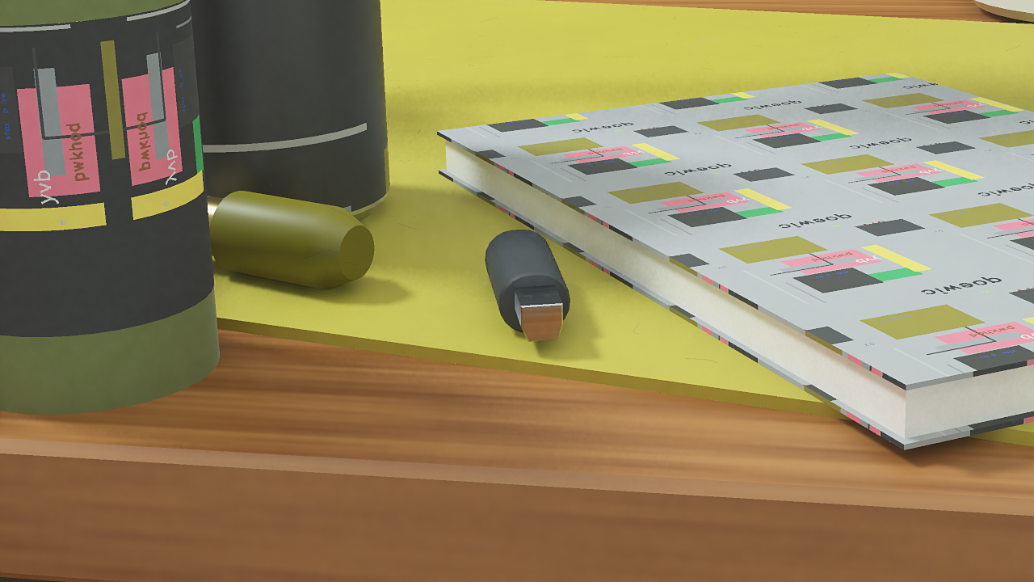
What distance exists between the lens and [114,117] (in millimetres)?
328

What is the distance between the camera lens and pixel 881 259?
1.207ft

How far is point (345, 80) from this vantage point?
0.429 meters

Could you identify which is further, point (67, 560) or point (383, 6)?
point (383, 6)

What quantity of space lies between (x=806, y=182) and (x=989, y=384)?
0.121 m

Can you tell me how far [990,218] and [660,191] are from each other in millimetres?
74

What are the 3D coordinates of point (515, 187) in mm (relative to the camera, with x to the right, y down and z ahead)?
(0, -25, 447)

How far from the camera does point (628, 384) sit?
0.344 m

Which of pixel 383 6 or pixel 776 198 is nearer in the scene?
pixel 776 198

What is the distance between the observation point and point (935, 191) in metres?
0.415

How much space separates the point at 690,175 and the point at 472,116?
0.133 metres

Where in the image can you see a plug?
(288, 239)

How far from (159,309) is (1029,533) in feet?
0.519

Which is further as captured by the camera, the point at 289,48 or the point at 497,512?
the point at 289,48

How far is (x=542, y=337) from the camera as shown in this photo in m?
0.355

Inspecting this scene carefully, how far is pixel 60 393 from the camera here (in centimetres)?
33.9

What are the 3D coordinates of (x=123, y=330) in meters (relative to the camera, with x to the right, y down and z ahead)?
(-0.071, 0.007, 0.339)

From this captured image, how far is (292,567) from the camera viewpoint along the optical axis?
32.3 cm
